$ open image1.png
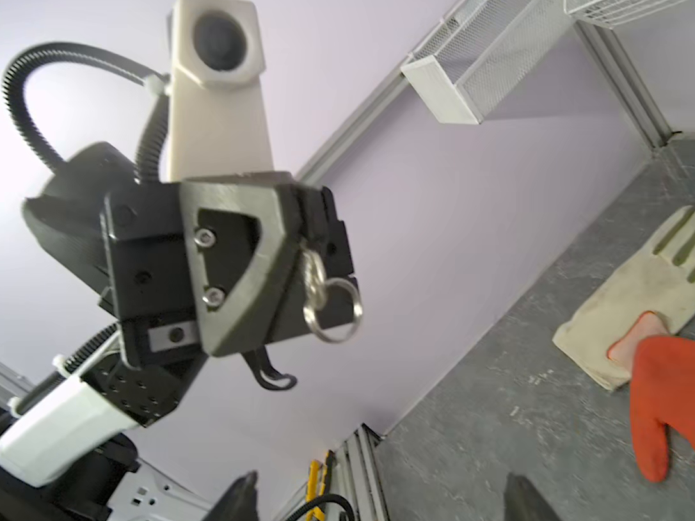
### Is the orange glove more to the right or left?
right

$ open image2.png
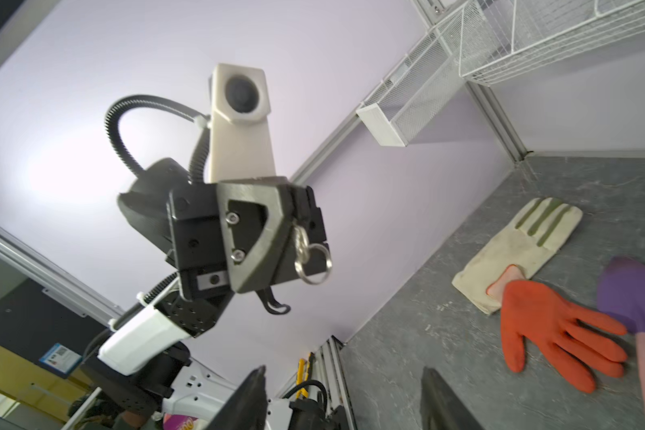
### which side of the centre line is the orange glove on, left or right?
right

